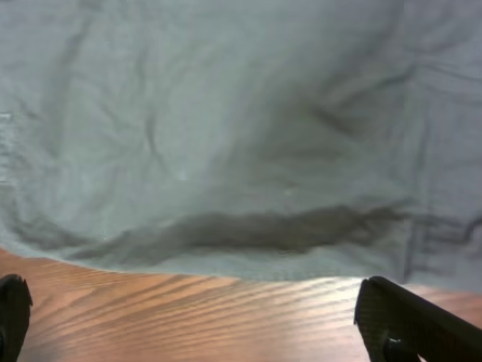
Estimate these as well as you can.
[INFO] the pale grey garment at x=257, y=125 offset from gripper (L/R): right 47 mm
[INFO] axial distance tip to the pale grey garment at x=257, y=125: 183 mm
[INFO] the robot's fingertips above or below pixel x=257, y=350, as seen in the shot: above
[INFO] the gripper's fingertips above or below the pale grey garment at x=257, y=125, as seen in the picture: below
